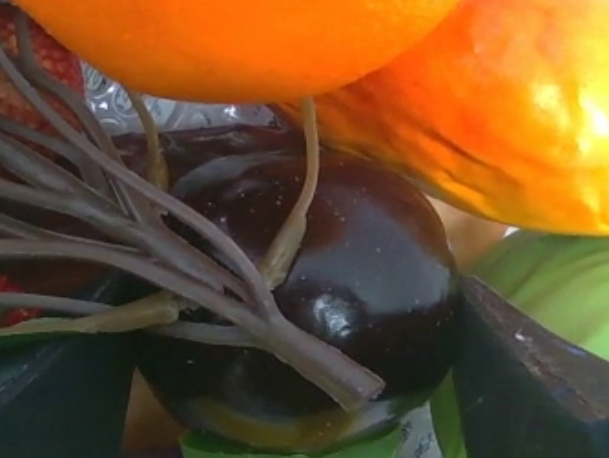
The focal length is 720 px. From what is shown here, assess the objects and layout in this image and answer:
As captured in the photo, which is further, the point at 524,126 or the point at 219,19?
the point at 524,126

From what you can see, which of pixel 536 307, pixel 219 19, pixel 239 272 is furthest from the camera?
pixel 536 307

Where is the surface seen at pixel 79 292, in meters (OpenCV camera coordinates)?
(-0.038, 0.011, 0.120)

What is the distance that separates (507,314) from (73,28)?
0.263 feet

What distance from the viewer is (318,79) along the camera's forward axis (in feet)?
0.305

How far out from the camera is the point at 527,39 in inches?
4.86

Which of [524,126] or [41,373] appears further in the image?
[524,126]

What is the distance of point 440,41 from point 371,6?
0.043 metres

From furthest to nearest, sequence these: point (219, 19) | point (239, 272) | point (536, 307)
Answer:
1. point (536, 307)
2. point (239, 272)
3. point (219, 19)

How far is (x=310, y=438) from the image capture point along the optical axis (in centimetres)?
12.2

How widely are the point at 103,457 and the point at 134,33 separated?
7.3 centimetres

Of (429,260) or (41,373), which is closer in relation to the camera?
(41,373)

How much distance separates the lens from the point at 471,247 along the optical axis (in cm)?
17.1

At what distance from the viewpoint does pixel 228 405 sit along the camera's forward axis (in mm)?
118

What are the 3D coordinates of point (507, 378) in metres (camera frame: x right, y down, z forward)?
(0.030, 0.022, 0.107)

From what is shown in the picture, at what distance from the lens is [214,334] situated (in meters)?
0.112

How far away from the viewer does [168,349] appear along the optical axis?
11.9 cm

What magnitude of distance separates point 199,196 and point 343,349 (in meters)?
0.036

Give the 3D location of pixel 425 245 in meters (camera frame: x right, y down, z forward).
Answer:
(0.022, 0.003, 0.127)

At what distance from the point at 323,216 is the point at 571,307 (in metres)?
0.055

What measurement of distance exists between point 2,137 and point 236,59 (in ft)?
0.152

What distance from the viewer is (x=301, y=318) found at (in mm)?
114

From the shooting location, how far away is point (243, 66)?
0.087m
